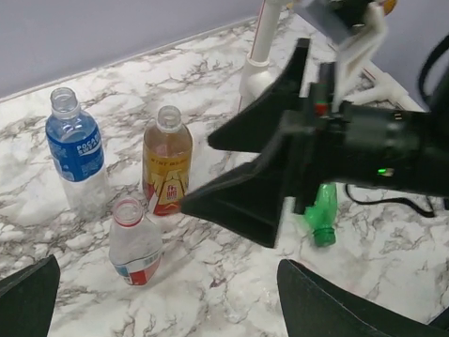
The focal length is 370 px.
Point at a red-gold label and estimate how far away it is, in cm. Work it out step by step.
Location: (165, 177)
Endpoints: (143, 181), (188, 185)
Apparent span = sqrt((188 - 143)^2 + (185 - 181)^2) = 45 px
Actual span ≈ 6.4 cm
Distance = focal length * actual span / apparent span = 370 * 6.4 / 45 = 52.6 cm
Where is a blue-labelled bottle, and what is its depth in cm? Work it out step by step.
Location: (71, 130)
Endpoints: (54, 159), (101, 147)
Apparent span = sqrt((101 - 54)^2 + (159 - 147)^2) = 49 px
Actual span ≈ 5.9 cm
Distance = focal length * actual span / apparent span = 370 * 5.9 / 49 = 44.6 cm
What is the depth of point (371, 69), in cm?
77.8
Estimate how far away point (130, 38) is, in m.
0.747
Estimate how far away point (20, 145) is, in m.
0.625
